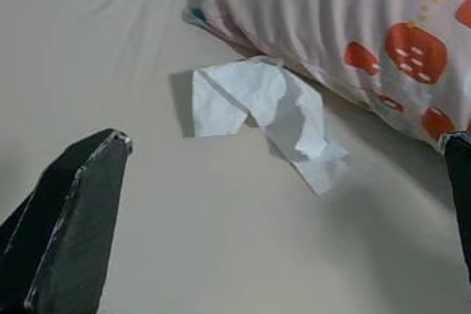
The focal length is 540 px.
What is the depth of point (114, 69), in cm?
43.2
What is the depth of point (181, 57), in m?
0.450
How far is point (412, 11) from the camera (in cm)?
37.7
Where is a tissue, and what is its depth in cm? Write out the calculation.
Location: (267, 109)
Edge pixels: (192, 79), (346, 151)
Size in pixels = sqrt((346 - 192)^2 + (151 - 79)^2) = 170 px
True size: about 13.3 cm
Depth = focal length * true size / size in pixels = 540 * 13.3 / 170 = 42.2 cm
